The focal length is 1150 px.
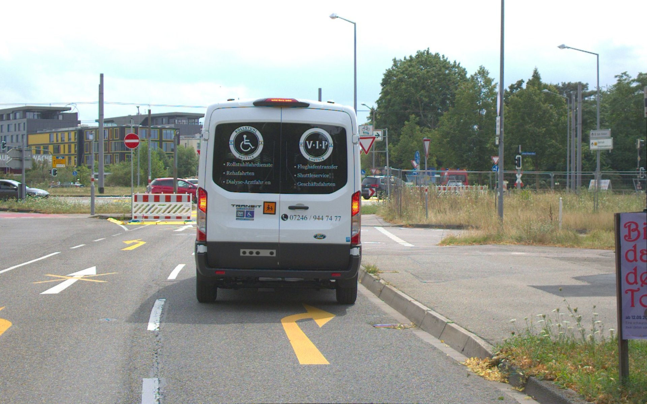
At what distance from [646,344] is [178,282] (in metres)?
10.2

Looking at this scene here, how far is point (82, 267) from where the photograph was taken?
19.7m

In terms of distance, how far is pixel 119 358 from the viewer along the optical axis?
9956 millimetres

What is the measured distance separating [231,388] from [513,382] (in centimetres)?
216

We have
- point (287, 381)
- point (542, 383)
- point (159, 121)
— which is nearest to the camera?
point (542, 383)

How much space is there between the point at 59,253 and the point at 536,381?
1665 centimetres

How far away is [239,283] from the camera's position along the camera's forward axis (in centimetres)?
1405

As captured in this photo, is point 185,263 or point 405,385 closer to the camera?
point 405,385

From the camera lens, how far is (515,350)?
9.51 metres

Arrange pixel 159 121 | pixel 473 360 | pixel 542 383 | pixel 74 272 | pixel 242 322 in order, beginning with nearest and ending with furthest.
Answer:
pixel 542 383
pixel 473 360
pixel 242 322
pixel 74 272
pixel 159 121

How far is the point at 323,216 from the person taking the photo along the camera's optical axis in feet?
42.9

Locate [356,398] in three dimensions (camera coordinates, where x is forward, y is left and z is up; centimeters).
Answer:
(831, -25, -144)

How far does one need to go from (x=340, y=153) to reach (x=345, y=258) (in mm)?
1179

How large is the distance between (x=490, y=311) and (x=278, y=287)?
2.79 m

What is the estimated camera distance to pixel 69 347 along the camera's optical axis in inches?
420

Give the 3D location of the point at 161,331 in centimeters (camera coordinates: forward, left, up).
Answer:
(1170, 162, -135)

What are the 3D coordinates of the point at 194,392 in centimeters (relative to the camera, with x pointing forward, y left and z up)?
(834, 91, -140)

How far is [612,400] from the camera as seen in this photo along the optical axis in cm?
746

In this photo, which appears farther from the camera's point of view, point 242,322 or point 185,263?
point 185,263

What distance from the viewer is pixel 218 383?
8897mm

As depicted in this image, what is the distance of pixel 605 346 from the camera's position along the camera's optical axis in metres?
9.24

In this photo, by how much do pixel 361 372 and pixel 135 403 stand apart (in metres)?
2.14

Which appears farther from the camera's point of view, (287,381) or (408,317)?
(408,317)
